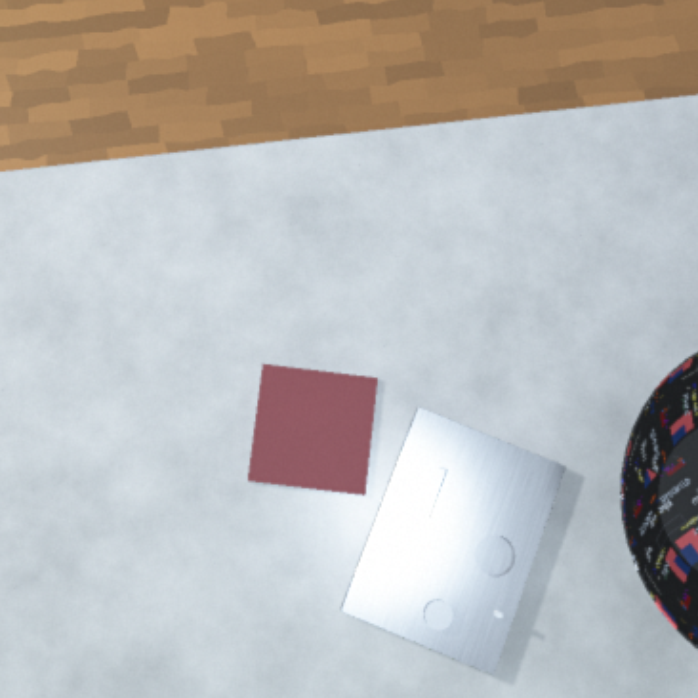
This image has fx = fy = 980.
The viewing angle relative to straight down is 9°.
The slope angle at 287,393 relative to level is 0°.
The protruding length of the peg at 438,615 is 0.8cm.
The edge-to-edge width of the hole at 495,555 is 3.1cm.
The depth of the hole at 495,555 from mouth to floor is 1.1cm.
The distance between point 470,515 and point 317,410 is 14.3cm.
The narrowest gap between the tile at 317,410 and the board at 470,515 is 1.3cm.
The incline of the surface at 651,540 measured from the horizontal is 54°.
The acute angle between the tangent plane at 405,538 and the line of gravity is 90°.
